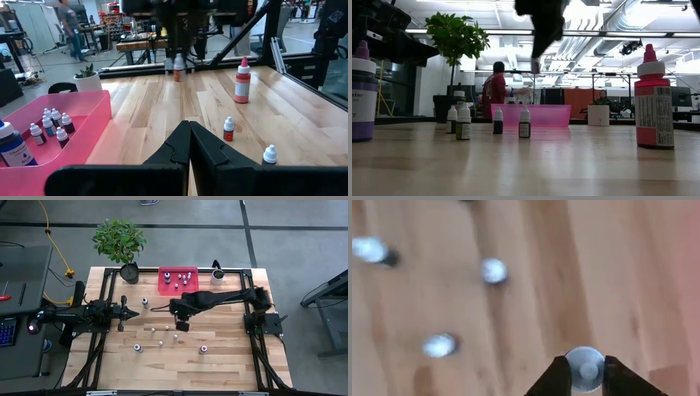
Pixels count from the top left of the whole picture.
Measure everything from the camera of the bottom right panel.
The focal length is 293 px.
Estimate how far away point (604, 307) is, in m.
0.265
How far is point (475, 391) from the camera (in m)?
0.253
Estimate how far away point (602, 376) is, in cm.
9.9
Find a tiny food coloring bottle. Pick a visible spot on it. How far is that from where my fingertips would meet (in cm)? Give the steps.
Where the fingertips would meet: pixel (589, 368), depth ≈ 10.9 cm
Tiny food coloring bottle: pixel (583, 370), depth ≈ 10.0 cm
Forward = object depth - fingertip depth = 10.0 - 10.9 = -0.9 cm
Right of the fingertips ≈ -0.3 cm
Down from the fingertips ≈ -0.1 cm
Distance = sqrt(forward^2 + right^2 + down^2) = sqrt((-0.9)^2 + (-0.3)^2 + (-0.1)^2) = 1.0 cm
